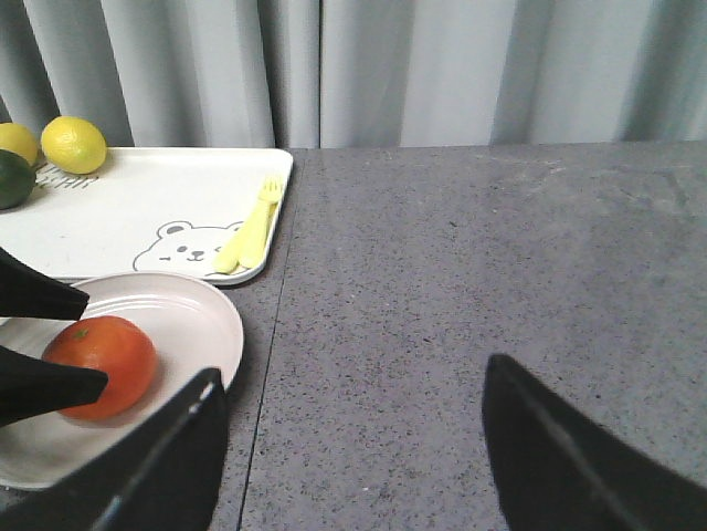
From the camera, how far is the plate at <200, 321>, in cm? 44.5
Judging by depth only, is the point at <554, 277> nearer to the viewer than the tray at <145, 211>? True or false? True.
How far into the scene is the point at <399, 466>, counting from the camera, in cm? 34.3
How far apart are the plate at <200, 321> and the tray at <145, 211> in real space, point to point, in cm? 20.8
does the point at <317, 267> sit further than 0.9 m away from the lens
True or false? False.
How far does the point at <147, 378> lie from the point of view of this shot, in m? 0.375
